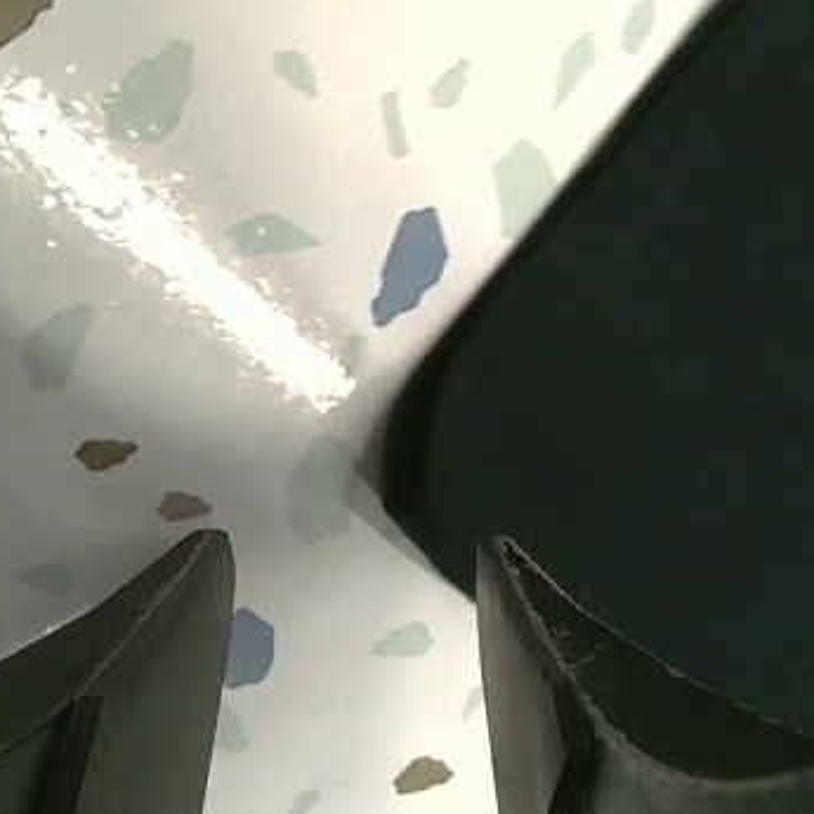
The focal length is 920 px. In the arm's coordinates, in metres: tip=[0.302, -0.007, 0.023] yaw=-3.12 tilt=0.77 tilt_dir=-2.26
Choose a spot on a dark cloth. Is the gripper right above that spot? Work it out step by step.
Dark cloth: at (793, 392)
Going straight down, the gripper lands at: (305, 519)
Error right in the picture ≈ 0.139 m
Error up in the picture ≈ 0.002 m
Picture right, in the arm's axes = (cos(yaw), sin(yaw)) = (cos(-3.12), sin(-3.12)) = (-1.000, -0.022)
Picture up, in the arm's axes = (-sin(yaw), cos(yaw)) = (0.022, -1.000)
Move = error right × picture right + error up × picture up = 0.139 × (-1.000, -0.022) + 0.002 × (0.022, -1.000) = (-0.139, -0.005) m
Target = tip + move = (0.302, -0.007) + (-0.139, -0.005) = (0.163, -0.012) m
Length of the move = √((-0.139)² + (-0.005)²) = 0.139 m
Lined up (within 0.02 m)? 0.139 ≥ 0.02, so no
